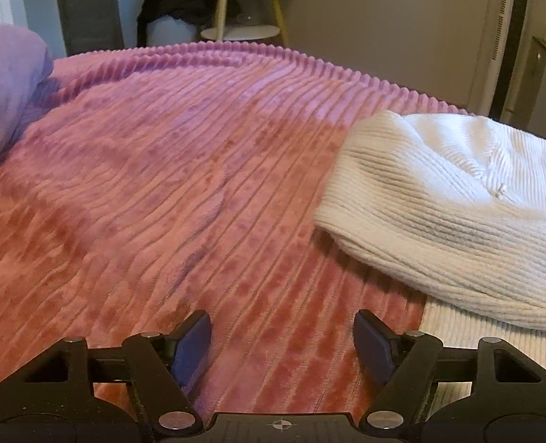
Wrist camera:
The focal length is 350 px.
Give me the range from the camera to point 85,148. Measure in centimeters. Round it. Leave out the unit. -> 29
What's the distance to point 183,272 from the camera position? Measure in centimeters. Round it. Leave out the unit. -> 18
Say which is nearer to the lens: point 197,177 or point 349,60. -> point 197,177
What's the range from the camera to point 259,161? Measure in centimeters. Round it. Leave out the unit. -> 25
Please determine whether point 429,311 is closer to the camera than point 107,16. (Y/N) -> Y
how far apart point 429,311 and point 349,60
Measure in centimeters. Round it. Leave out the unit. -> 175
